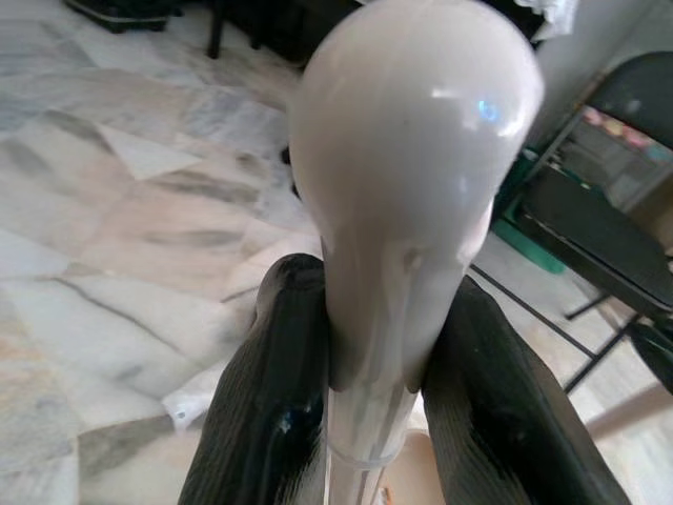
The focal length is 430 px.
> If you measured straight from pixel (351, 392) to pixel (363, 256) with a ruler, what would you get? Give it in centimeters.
3.5 centimeters
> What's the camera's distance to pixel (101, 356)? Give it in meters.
0.789 meters
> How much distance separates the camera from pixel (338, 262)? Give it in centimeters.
6.6 centimeters
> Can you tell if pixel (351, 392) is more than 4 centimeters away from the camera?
yep
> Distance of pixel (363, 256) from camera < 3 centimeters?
nope
